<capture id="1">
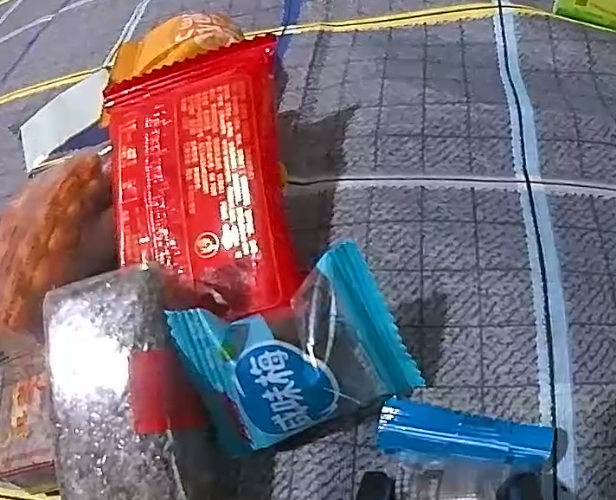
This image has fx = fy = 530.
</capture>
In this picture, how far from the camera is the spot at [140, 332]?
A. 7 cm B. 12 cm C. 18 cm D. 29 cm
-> B.
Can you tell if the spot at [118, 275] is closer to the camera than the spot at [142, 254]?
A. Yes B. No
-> A.
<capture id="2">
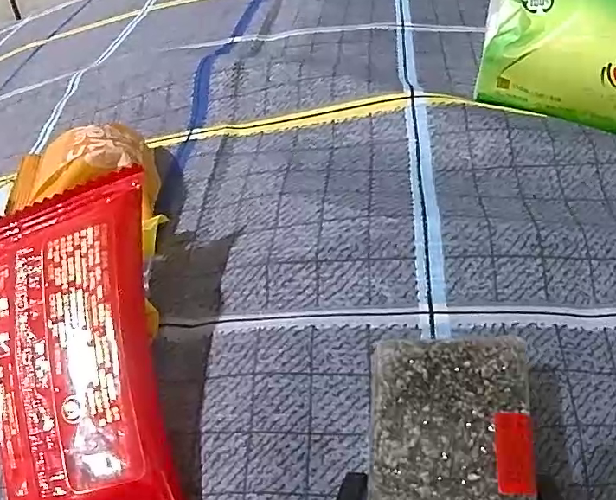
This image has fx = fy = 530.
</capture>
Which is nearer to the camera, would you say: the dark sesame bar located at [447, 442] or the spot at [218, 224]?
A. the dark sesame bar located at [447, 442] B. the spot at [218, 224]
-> A.
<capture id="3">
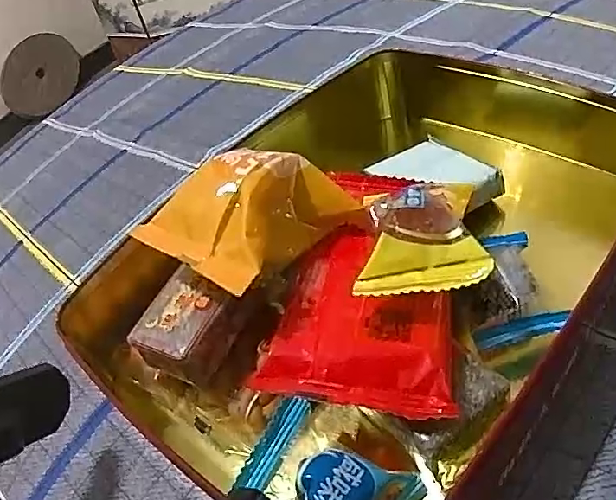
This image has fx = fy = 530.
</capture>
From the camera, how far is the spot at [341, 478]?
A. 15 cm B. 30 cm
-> A.
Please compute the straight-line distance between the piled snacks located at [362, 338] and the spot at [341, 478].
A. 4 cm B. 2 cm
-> A.
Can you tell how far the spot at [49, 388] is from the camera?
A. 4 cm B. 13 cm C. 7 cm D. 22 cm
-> B.
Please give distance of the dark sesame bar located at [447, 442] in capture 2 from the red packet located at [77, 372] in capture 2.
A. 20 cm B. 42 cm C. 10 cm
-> C.
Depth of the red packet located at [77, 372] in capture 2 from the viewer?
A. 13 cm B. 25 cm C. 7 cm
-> A.
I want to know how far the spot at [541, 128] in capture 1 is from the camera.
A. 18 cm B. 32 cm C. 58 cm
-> A.
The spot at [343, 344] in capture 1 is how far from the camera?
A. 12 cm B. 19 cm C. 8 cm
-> A.
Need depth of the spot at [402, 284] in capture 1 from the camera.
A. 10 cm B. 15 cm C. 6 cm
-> B.
